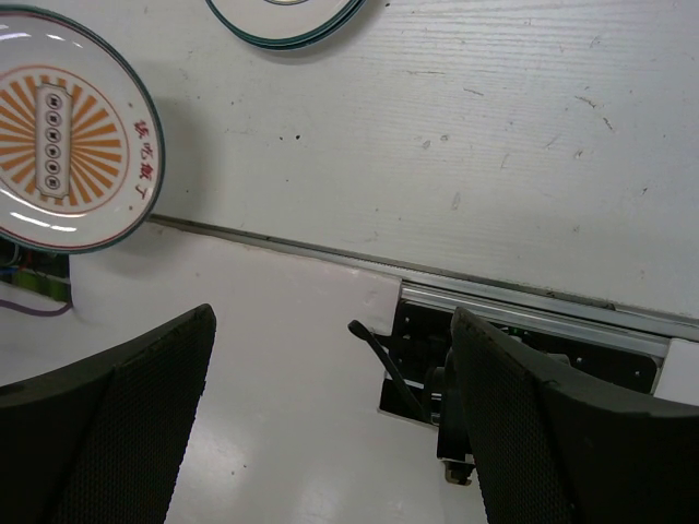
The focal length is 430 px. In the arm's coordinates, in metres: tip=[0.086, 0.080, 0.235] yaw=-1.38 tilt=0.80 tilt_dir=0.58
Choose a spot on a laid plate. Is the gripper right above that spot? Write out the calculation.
Laid plate: pixel (81, 133)
Going straight down, the gripper lands at: (441, 247)
Offset right in the image ≈ -0.302 m
Offset up in the image ≈ 0.095 m
Image right, in the arm's axes = (cos(yaw), sin(yaw)) = (cos(-1.38), sin(-1.38)) = (0.190, -0.982)
Image up, in the arm's axes = (-sin(yaw), cos(yaw)) = (0.982, 0.190)
Move = offset right × image right + offset up × image up = -0.302 × (0.190, -0.982) + 0.095 × (0.982, 0.190) = (0.036, 0.315) m
New position = tip + move = (0.086, 0.080) + (0.036, 0.315) = (0.122, 0.395) m
Length of the move = √(0.036² + 0.315²) = 0.317 m
Lined up (within 0.02 m)? 0.317 ≥ 0.02, so no
